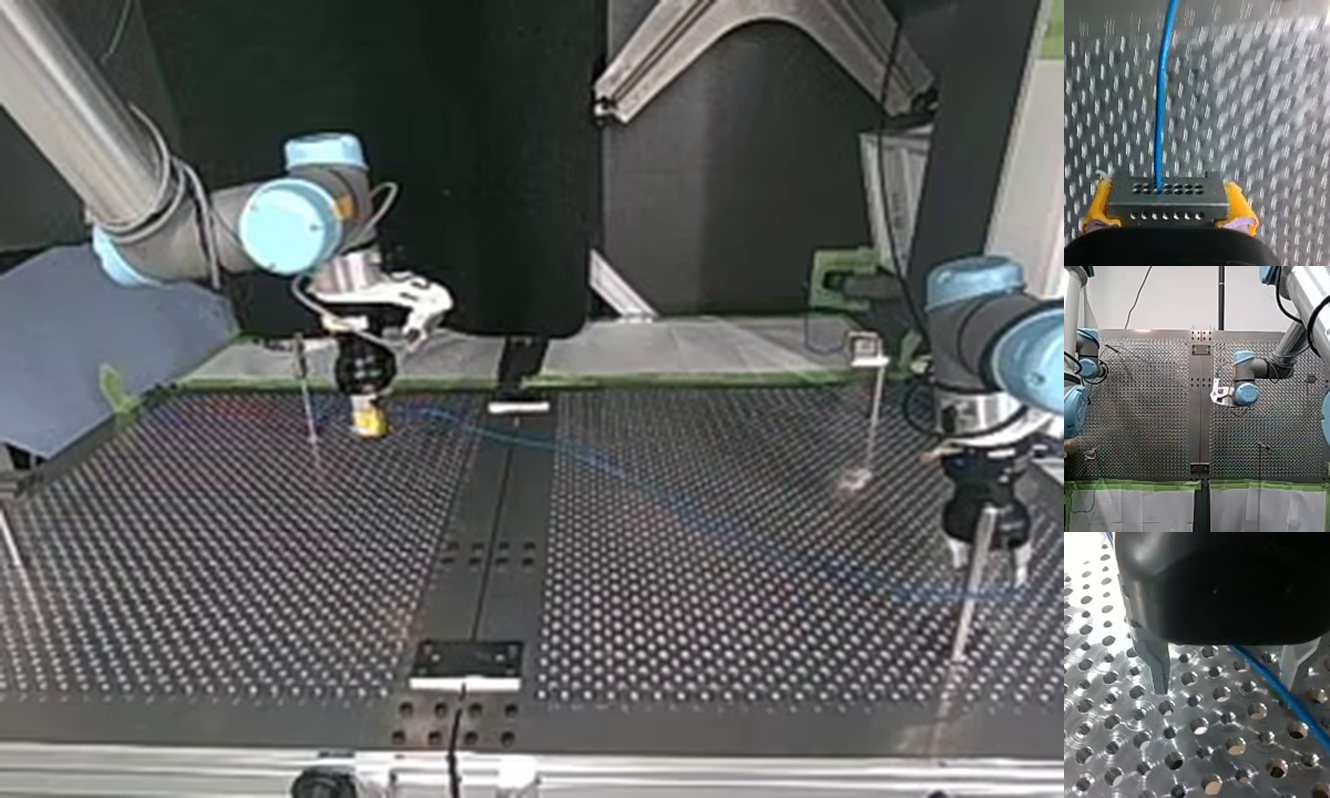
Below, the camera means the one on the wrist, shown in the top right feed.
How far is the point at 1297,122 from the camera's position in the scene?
270 millimetres

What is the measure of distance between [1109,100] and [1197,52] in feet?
0.26

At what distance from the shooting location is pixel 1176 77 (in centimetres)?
26.0

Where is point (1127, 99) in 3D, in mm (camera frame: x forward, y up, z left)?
(266, 27, 56)

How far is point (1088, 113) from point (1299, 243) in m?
0.22

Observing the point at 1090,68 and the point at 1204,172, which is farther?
the point at 1204,172

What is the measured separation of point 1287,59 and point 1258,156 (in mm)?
80

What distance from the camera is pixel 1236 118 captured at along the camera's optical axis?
270 mm

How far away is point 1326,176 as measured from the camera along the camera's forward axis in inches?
11.27

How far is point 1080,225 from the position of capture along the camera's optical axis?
12.24 inches

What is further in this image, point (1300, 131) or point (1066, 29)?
point (1300, 131)

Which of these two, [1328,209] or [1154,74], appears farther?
[1328,209]

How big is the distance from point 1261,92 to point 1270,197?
94mm

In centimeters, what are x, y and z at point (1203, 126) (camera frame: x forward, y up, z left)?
(27.3, 0.5, -0.5)

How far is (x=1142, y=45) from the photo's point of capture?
252 millimetres

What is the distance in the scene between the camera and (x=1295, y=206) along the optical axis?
298mm

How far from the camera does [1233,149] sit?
0.917 feet

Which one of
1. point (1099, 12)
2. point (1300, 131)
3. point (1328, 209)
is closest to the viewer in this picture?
point (1099, 12)

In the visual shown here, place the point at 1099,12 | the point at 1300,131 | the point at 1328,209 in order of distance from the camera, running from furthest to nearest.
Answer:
1. the point at 1328,209
2. the point at 1300,131
3. the point at 1099,12

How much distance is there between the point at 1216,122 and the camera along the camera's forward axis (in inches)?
10.70

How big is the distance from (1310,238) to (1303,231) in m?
0.01

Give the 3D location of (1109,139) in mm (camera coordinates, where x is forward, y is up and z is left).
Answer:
(279, -5, 75)

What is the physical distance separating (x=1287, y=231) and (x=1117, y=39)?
0.22m
